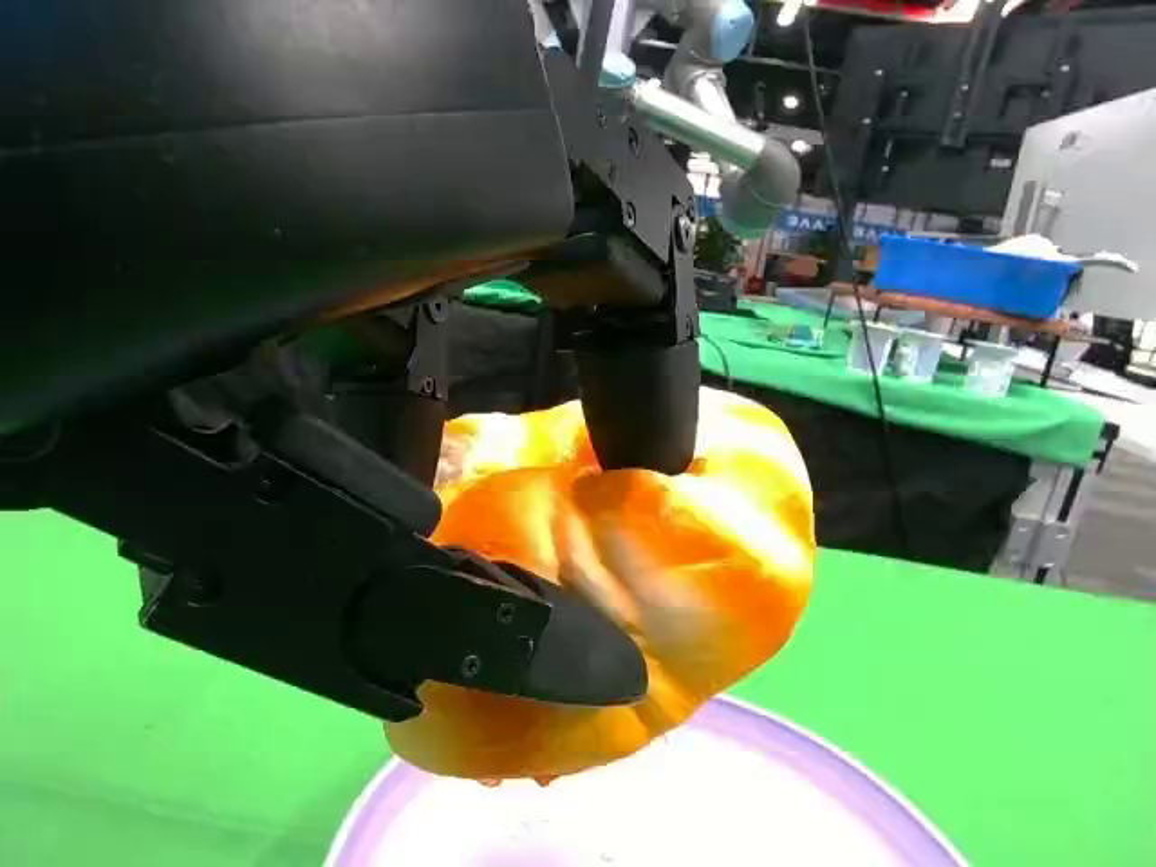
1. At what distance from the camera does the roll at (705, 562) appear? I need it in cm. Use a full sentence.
The range from the camera to the roll at (705, 562) is 13.9 cm.
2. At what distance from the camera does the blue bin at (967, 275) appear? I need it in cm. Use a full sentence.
The range from the camera to the blue bin at (967, 275) is 88.7 cm.
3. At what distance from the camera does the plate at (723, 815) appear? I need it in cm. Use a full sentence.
The range from the camera to the plate at (723, 815) is 25.8 cm.
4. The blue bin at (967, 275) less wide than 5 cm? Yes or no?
No
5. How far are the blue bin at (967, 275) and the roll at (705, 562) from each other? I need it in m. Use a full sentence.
A straight line from the blue bin at (967, 275) to the roll at (705, 562) would be 0.904 m long.
